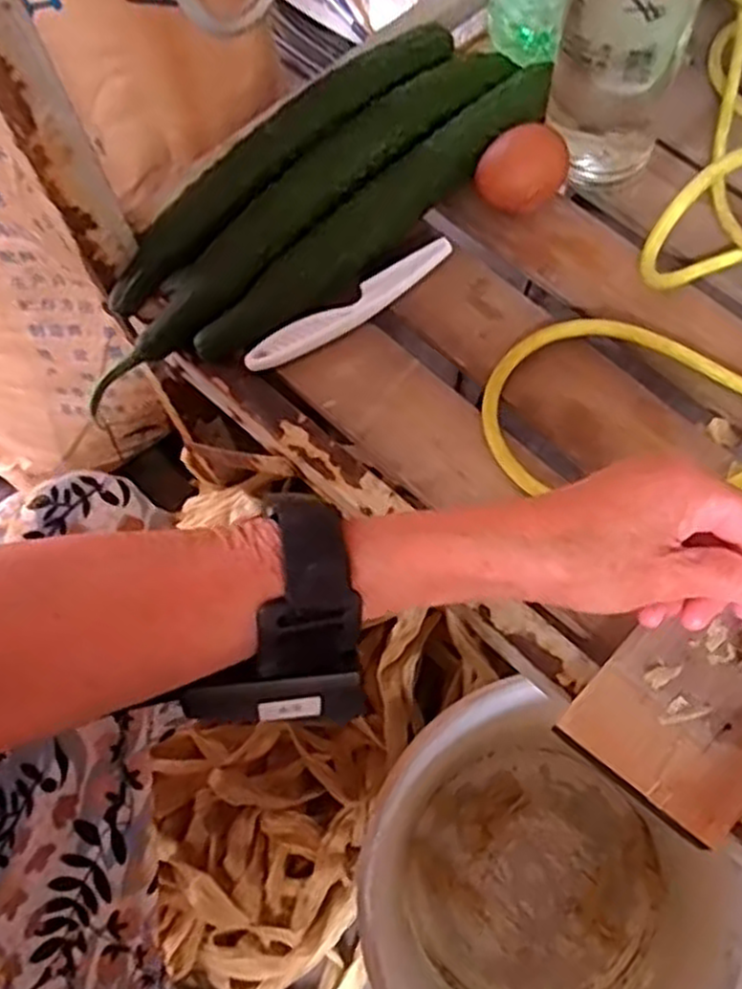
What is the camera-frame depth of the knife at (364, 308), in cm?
43.2
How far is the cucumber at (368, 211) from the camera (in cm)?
44.3
